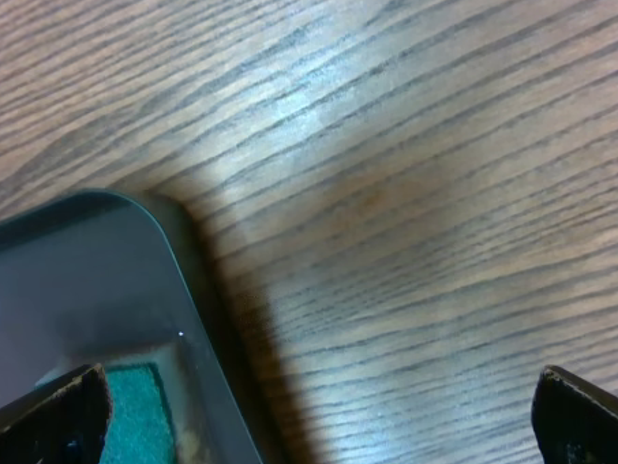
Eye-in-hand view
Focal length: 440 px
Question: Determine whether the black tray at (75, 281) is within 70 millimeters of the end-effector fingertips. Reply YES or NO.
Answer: NO

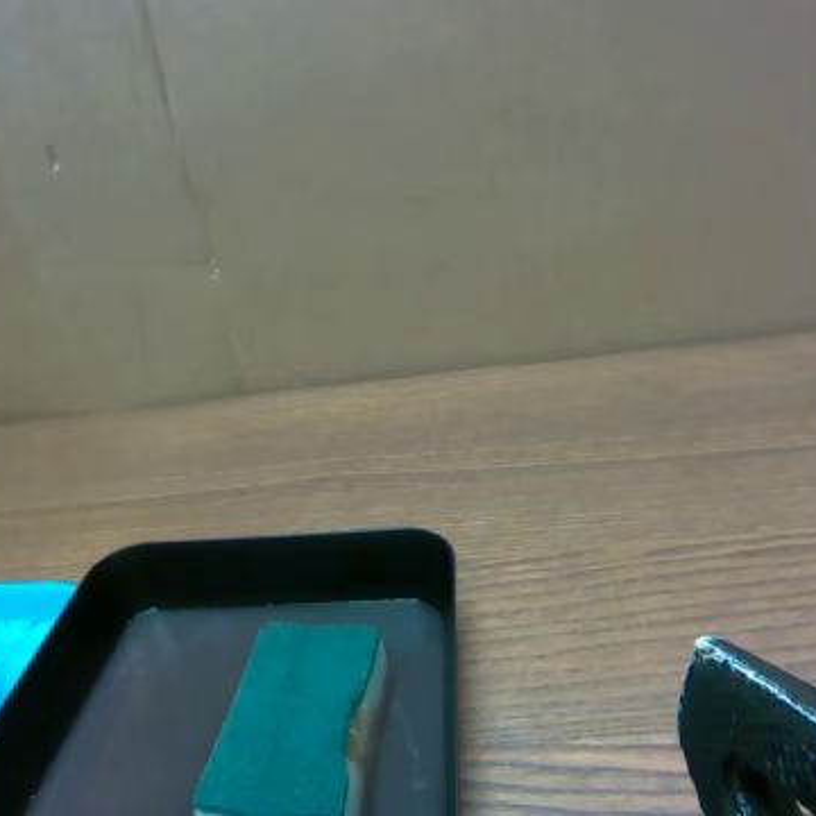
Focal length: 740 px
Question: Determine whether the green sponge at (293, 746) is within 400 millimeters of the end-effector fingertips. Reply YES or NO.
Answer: YES

